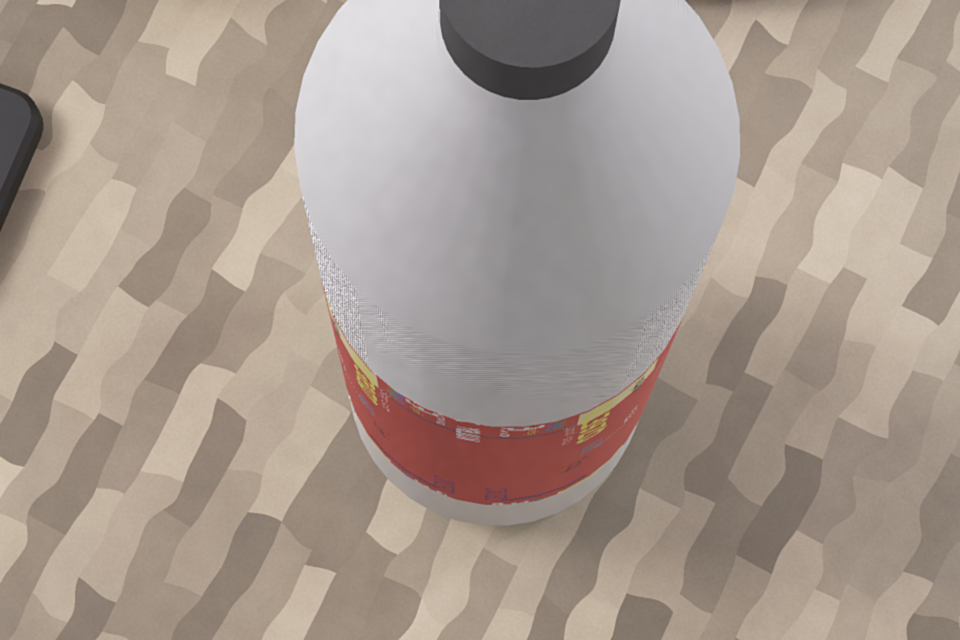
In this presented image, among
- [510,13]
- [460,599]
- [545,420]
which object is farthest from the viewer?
[460,599]

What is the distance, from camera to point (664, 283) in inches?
16.68

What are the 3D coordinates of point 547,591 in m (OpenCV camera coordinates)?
(0.020, 0.080, 0.645)

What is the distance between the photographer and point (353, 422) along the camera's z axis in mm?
657

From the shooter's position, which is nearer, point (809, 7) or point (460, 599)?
point (460, 599)

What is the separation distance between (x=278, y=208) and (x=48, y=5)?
98 millimetres

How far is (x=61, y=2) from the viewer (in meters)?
0.69

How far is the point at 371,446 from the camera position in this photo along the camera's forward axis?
0.63 metres

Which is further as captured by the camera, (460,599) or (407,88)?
(460,599)

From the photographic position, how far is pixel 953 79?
0.68 metres

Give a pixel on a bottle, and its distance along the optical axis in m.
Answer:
(510, 231), 0.399 m

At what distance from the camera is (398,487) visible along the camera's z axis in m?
0.65

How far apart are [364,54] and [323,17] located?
0.925 ft

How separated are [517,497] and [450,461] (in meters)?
0.05

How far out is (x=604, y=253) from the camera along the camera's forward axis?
1.340 feet

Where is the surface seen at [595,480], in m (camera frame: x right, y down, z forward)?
(0.033, 0.046, 0.634)

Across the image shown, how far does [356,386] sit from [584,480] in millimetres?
90

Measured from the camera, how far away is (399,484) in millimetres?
642
